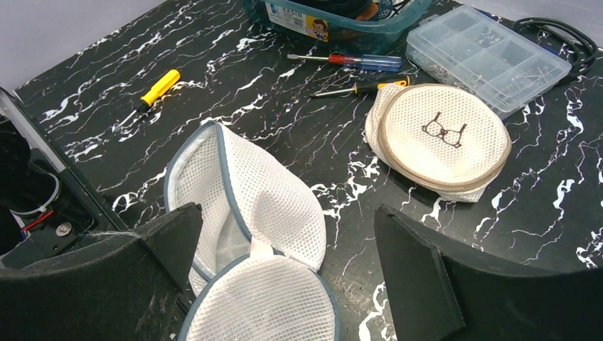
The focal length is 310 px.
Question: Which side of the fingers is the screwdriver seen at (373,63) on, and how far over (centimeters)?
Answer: 13.2 cm right

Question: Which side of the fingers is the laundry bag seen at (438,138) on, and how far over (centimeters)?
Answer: 19.6 cm right

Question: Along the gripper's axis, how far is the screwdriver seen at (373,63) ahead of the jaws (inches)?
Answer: About 15.2 in

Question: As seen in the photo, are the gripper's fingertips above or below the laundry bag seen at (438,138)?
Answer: Below

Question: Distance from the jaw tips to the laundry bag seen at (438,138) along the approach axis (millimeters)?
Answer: About 220 mm

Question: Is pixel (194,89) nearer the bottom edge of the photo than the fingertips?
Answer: No

